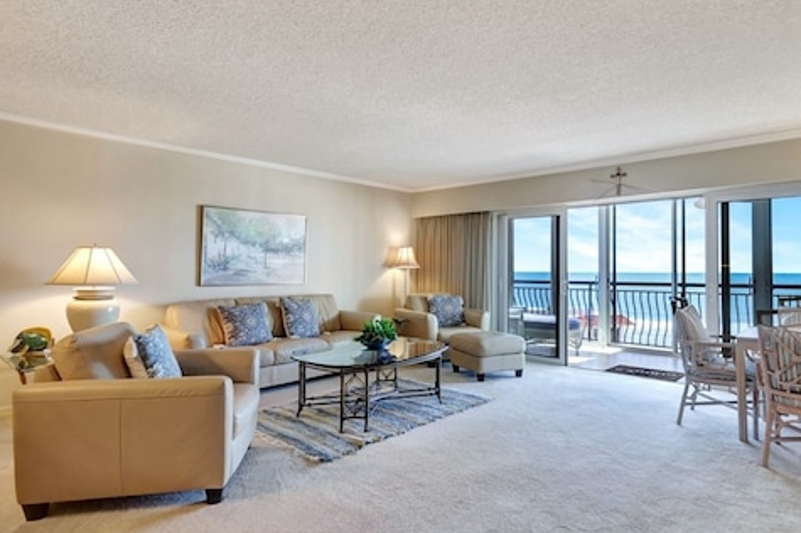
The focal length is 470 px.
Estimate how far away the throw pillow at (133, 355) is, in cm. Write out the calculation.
Opposite edges: (129, 337), (145, 378)
Physical size ≈ 24.4 cm
Size in pixels = √((145 − 129)² + (378 − 337)²) = 44 px
Distance = focal length × physical size ÷ size in pixels = 470 × 24.4 ÷ 44 = 260.6 cm
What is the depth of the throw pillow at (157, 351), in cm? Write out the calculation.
Opposite edges: (155, 325), (177, 377)
Physical size ≈ 32.8 cm
Size in pixels = √((177 − 155)² + (377 − 325)²) = 56 px
Distance = focal length × physical size ÷ size in pixels = 470 × 32.8 ÷ 56 = 275.3 cm
